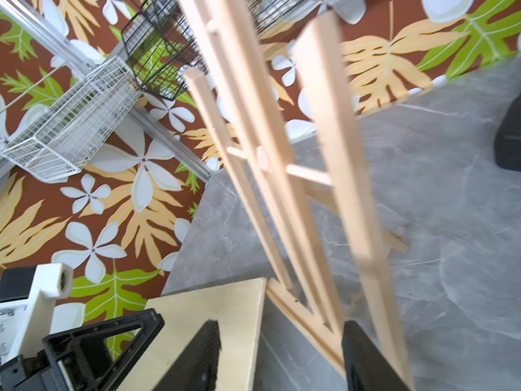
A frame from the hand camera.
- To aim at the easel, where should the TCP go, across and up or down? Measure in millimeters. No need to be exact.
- Left 30 mm, up 109 mm.
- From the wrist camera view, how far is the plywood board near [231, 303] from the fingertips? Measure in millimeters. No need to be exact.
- About 286 mm.
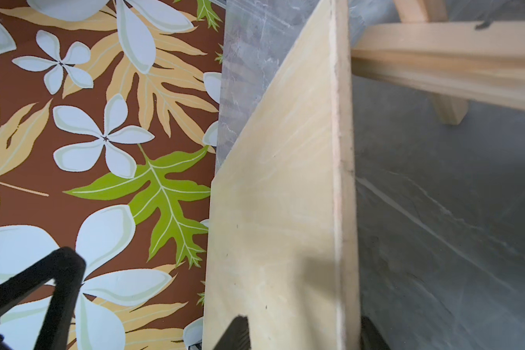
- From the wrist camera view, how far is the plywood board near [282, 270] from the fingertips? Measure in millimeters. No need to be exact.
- About 40 mm.
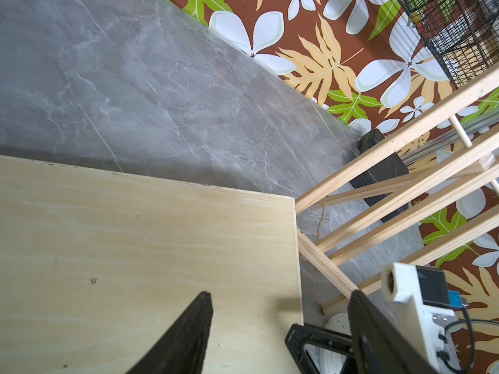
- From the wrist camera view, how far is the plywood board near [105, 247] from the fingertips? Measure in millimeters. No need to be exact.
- About 152 mm.
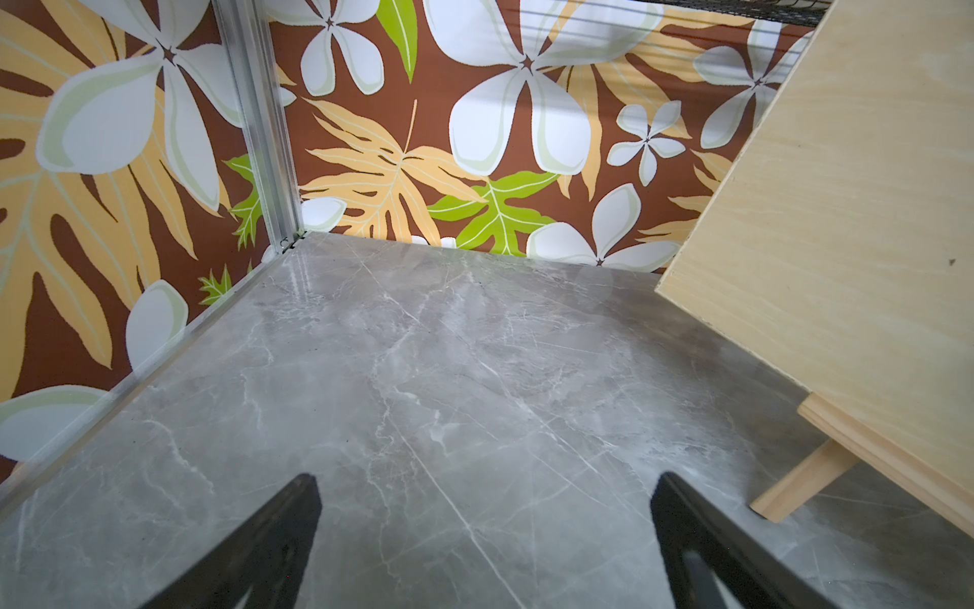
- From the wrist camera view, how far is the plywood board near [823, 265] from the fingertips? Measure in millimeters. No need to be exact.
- About 241 mm.
